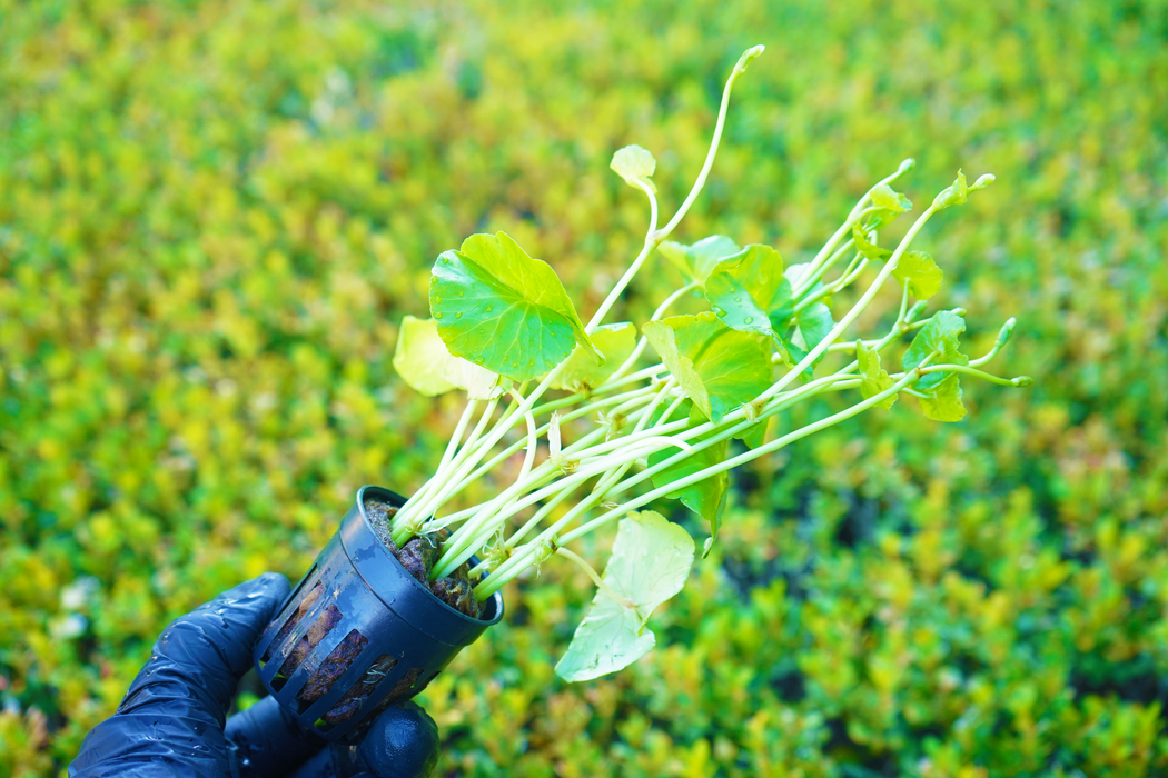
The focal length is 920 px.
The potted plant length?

23.2 cm or so.

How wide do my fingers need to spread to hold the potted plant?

10.5 cm wide.

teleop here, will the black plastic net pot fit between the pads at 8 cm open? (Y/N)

Y

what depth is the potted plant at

24.3 cm or so.

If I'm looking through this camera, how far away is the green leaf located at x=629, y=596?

That's 25.0 cm.

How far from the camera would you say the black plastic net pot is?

About 23.2 cm from the camera.

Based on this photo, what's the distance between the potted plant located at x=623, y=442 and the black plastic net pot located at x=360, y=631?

Close to 8.2 cm.

